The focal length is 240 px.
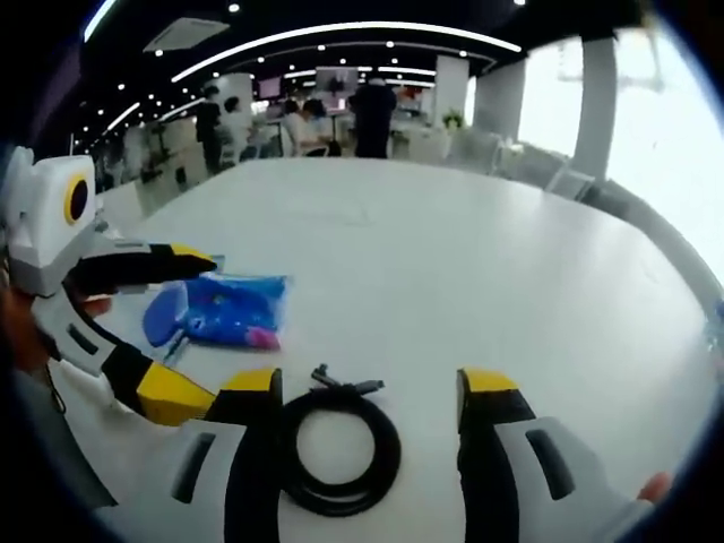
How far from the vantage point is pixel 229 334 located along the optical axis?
215 mm

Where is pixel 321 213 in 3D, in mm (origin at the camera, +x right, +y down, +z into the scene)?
(-95, -112, 488)

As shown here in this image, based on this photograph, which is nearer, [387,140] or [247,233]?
[247,233]

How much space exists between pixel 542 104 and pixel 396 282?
409.6 cm

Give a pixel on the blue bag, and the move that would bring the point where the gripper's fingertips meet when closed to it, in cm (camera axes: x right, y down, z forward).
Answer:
(221, 310), offset (-17.5, -0.6, 10.2)

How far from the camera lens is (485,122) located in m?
4.461

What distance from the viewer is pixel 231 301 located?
0.239m

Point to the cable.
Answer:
[335,447]

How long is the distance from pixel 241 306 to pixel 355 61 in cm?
666.3

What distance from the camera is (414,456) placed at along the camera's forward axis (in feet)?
0.473

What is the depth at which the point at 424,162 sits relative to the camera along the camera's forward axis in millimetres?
2713

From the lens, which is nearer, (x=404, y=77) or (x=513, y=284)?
(x=513, y=284)

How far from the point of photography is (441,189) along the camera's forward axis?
66.2cm

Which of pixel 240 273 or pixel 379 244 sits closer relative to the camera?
pixel 240 273

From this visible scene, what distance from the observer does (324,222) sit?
45.5 cm

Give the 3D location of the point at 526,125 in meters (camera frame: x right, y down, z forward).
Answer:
(2.687, -2.390, 2.857)

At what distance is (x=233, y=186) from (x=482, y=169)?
2.126 metres

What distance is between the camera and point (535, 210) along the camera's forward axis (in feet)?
1.965

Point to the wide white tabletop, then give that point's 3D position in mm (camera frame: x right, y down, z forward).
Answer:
[451, 260], at (133, -9, 362)

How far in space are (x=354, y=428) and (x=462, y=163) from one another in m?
2.380
